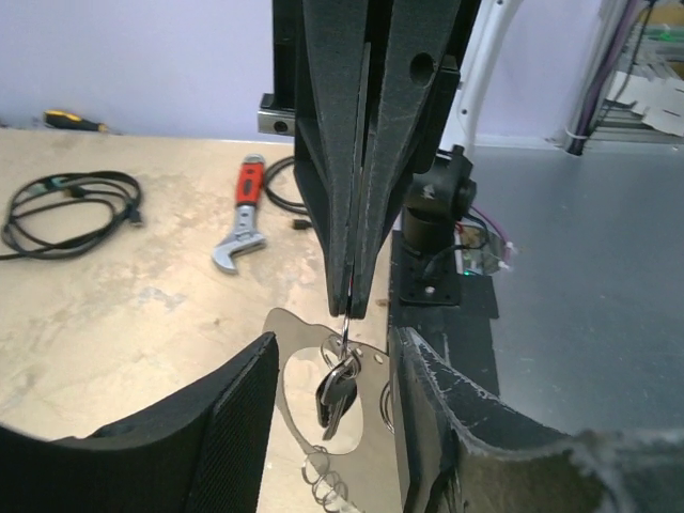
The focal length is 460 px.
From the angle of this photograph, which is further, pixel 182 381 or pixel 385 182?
pixel 182 381

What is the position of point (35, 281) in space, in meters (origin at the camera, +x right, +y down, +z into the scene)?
(-0.367, 0.030, 0.565)

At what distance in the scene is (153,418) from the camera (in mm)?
82

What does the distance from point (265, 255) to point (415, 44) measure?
18.57 inches

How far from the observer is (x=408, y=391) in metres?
0.121

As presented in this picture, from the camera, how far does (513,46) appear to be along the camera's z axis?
0.676 metres

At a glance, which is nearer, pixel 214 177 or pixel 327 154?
pixel 327 154

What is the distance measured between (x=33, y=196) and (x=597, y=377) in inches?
30.17

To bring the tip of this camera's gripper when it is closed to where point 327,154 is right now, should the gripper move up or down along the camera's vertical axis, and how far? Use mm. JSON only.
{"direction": "up", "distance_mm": 57}

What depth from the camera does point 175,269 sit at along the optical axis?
575 millimetres

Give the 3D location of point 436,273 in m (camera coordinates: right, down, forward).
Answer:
(0.114, 0.020, 0.549)

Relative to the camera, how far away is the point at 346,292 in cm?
14.7

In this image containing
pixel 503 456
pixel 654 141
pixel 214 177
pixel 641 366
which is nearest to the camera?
pixel 503 456

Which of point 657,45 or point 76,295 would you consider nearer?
point 76,295

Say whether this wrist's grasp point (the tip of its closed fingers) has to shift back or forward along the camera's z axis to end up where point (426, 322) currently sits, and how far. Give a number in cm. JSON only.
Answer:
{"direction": "forward", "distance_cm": 35.7}

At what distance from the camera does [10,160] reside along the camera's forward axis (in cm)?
75.2

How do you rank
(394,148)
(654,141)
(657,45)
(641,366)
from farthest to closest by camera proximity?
1. (657,45)
2. (654,141)
3. (641,366)
4. (394,148)

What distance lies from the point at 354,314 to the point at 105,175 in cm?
67.6

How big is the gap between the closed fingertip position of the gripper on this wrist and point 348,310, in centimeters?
0.9

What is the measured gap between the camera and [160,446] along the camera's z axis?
64 mm

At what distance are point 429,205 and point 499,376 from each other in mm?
190

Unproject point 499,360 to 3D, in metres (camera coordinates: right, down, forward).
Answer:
(0.164, 0.108, 0.467)

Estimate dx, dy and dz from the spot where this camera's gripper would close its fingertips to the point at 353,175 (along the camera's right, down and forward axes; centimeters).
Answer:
(0.4, -5.1, -0.4)

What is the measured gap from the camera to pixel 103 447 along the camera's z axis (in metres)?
0.058

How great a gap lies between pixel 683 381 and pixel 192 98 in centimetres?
80.8

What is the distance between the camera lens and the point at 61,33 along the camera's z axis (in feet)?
2.466

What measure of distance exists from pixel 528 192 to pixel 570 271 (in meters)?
0.162
